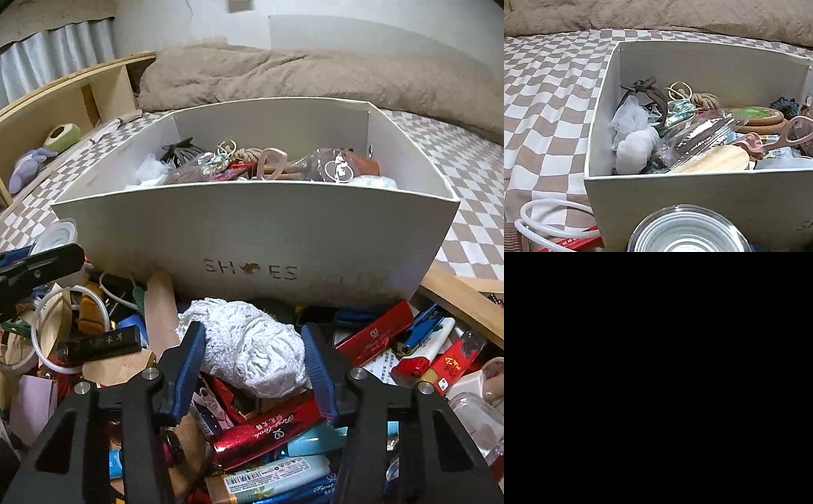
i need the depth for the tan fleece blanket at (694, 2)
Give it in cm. around 83.9cm
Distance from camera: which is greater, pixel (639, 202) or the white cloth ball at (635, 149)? the white cloth ball at (635, 149)
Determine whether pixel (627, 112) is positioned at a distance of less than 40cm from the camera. yes
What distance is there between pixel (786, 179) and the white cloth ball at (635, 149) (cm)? around 13.4cm
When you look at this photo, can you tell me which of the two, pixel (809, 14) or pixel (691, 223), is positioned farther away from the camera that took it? pixel (809, 14)
